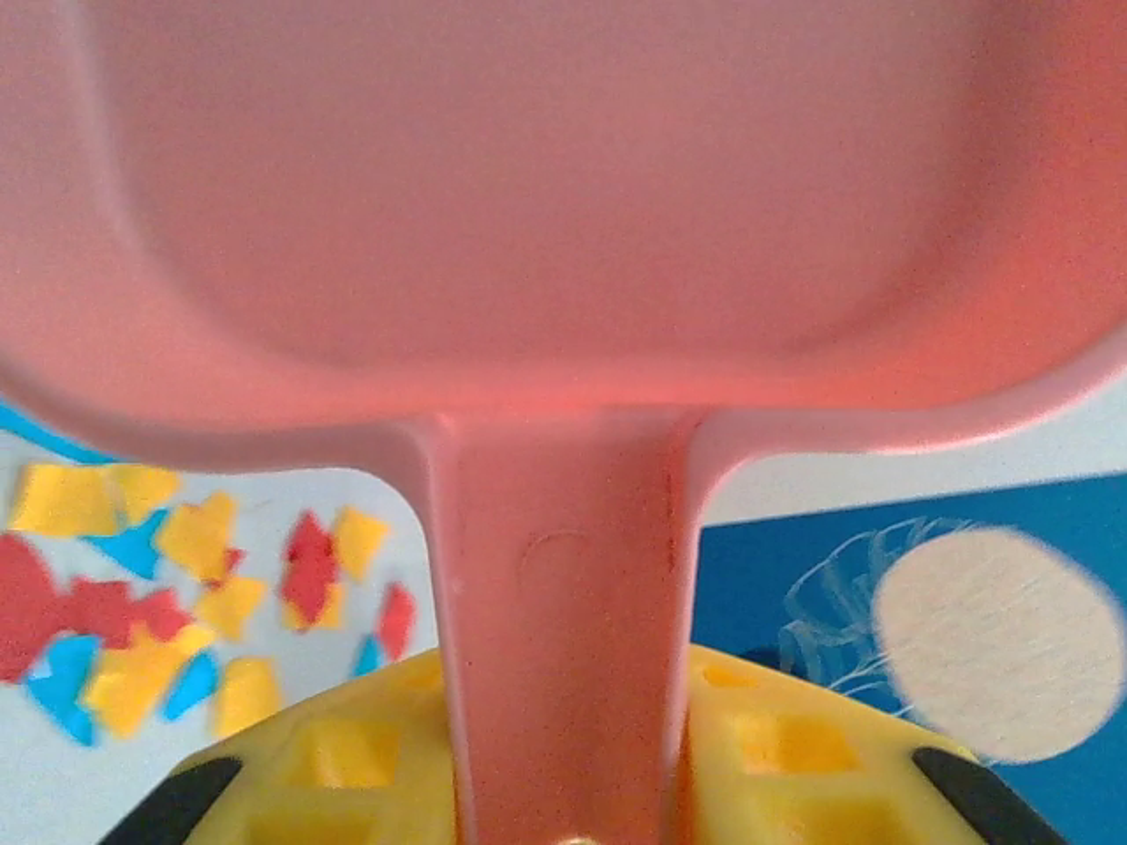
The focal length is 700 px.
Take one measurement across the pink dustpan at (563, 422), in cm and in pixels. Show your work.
Real size: about 8.9 cm
Edge pixels: (53, 422), (1015, 422)
Size in pixels = 1015 - 53 = 962 px
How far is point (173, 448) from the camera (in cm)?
6.3
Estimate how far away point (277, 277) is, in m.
0.096
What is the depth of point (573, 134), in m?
0.093
